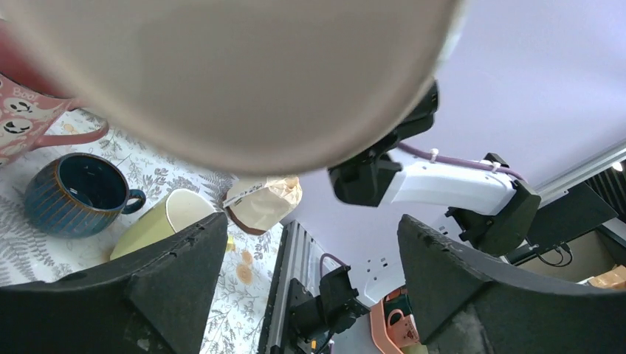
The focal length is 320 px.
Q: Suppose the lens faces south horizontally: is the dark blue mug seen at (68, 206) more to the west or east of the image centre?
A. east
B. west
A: A
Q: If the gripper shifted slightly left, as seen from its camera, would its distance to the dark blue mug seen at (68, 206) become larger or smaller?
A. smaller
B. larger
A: A
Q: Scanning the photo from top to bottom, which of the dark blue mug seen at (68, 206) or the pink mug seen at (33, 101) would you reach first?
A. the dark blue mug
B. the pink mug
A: B
